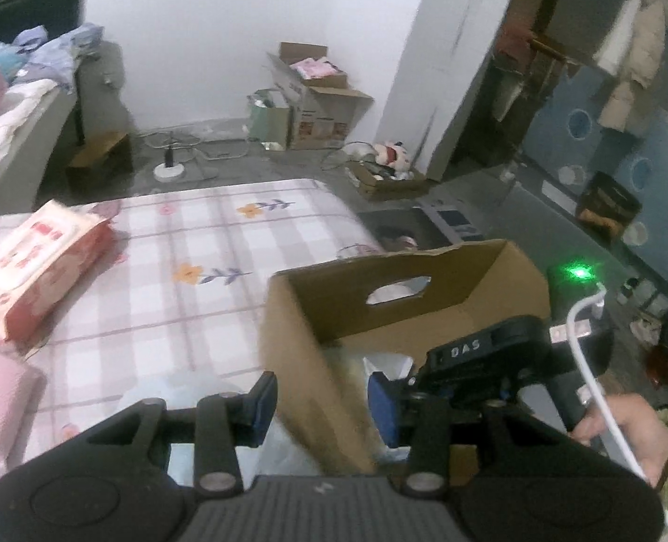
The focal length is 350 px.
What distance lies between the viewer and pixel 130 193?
44.17 inches

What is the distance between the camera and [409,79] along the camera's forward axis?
1.30 metres

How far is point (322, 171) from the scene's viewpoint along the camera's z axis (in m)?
1.50

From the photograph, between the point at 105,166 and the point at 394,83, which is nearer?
the point at 105,166

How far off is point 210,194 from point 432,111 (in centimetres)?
130.1

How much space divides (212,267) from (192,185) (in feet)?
3.28

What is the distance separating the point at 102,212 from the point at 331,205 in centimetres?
33.9

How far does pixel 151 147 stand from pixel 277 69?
71.0 centimetres

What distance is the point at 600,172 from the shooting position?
0.94 metres

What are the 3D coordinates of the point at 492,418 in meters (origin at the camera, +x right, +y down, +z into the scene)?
(0.043, 0.039, 0.082)

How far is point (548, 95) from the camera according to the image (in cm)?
176.2

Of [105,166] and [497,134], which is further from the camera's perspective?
[497,134]

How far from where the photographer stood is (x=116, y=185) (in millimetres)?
1133

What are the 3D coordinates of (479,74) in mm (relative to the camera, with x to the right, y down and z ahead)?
(621, -848, 1230)

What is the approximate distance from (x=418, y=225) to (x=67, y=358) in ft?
1.98

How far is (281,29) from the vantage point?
1427 mm

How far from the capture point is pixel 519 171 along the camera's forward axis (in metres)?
1.16

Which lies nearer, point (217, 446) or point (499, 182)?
point (217, 446)

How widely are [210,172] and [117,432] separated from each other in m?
1.40

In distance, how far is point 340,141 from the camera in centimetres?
167.0

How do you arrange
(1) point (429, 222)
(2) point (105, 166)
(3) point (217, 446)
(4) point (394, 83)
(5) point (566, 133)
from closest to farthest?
(3) point (217, 446) → (1) point (429, 222) → (2) point (105, 166) → (4) point (394, 83) → (5) point (566, 133)

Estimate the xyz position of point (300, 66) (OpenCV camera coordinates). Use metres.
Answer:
(-0.146, -0.962, 1.430)

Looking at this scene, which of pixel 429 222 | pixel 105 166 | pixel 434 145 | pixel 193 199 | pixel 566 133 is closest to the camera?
pixel 193 199
